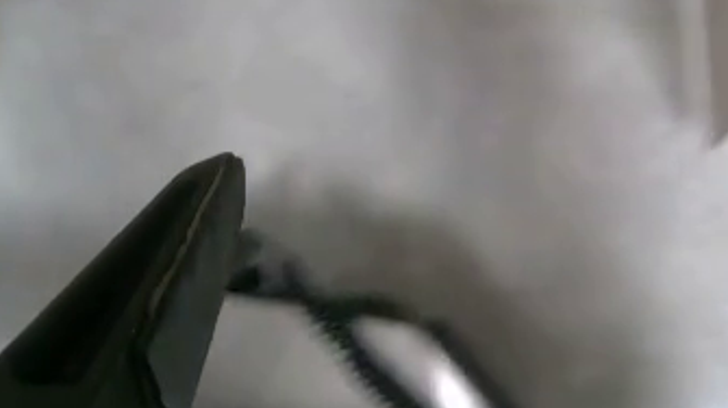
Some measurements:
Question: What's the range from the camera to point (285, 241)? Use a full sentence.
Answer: Point (285, 241) is at a depth of 33.0 in.

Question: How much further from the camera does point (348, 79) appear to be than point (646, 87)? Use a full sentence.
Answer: Point (348, 79) sits deeper in the scene than point (646, 87), by 4.6 in.

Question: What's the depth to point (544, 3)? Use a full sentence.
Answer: The camera is separated from point (544, 3) by 29.5 in.

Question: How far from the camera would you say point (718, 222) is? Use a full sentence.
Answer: Judging by eye, point (718, 222) is 26.7 in from the camera.

